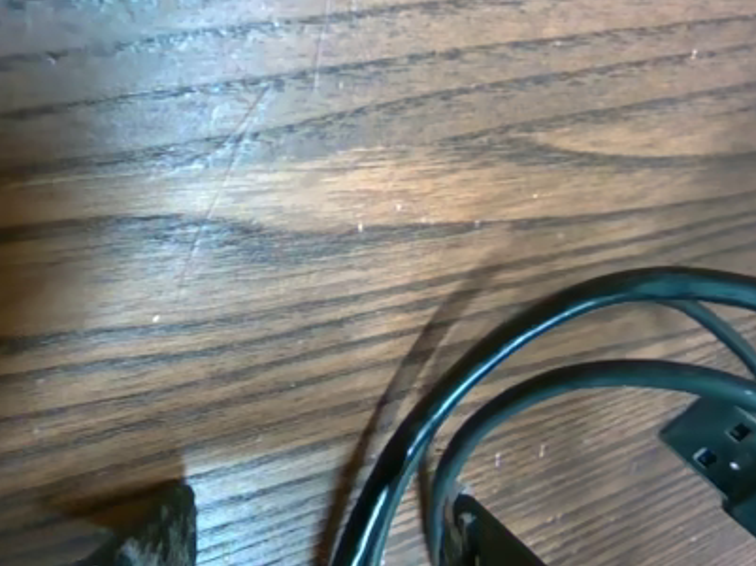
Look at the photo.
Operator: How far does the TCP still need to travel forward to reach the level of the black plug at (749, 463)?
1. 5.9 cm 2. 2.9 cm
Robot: 2
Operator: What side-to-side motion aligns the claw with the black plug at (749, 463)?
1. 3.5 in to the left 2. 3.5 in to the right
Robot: 2
